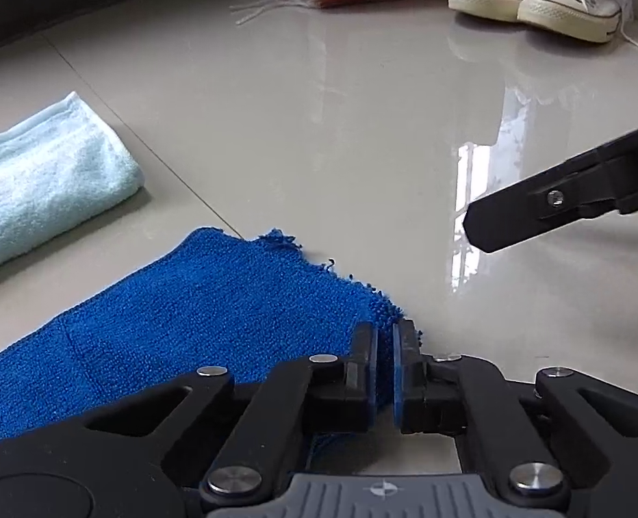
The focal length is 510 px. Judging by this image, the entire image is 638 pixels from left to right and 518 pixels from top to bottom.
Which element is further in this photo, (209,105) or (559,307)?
(209,105)

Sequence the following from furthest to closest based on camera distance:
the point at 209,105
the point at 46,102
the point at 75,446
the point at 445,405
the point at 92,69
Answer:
the point at 92,69 → the point at 46,102 → the point at 209,105 → the point at 445,405 → the point at 75,446

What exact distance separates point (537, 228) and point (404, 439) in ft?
0.271

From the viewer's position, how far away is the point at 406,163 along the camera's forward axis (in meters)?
0.294

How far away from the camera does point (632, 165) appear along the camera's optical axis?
0.128 metres

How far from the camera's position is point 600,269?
0.216 metres

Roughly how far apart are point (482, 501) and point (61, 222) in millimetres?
264

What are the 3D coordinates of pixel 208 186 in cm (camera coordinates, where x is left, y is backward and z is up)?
(6.5, -29.2, 4.1)

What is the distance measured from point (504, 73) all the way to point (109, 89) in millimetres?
355

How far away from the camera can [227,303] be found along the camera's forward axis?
0.696ft

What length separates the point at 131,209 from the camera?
0.281 meters

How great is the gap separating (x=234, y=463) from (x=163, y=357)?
133 millimetres

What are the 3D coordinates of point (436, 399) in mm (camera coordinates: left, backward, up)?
(-22, -97, -28)

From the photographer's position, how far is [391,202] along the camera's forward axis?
0.268 metres

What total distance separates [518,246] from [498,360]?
0.231 feet

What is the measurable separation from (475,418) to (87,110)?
0.343 m

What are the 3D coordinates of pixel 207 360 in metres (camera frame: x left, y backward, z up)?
(0.043, -0.189, -0.038)

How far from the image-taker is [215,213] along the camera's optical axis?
0.272 meters

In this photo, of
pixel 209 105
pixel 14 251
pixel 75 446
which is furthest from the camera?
pixel 209 105

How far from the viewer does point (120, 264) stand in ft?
0.807

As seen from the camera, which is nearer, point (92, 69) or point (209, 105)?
point (209, 105)

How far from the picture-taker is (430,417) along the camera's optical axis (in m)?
0.098

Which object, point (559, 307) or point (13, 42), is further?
point (13, 42)
